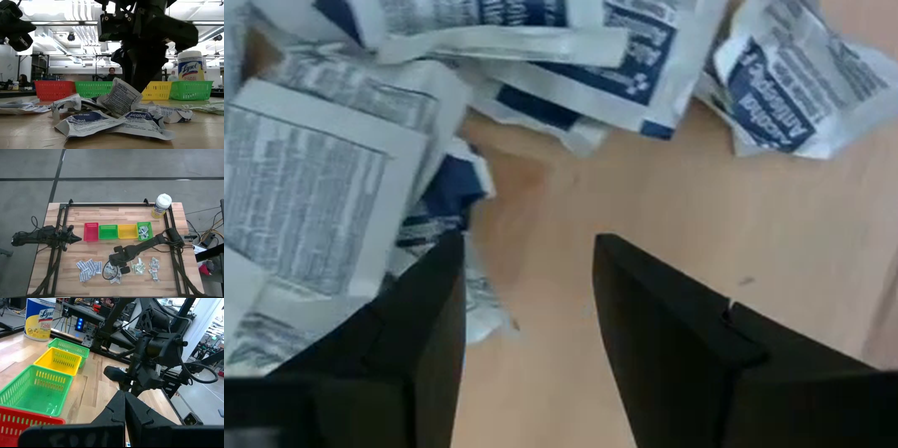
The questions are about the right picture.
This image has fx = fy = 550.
In the left-right direction, the printed sachet near x=318, y=192 is displaced from the claw by 4.5 cm to the left.
The distance between the lens and the printed sachet near x=318, y=192 is 11.0 cm.
From the hand camera's perspective, the printed sachet near x=318, y=192 is offset from the gripper centerline by 1.4 cm up.
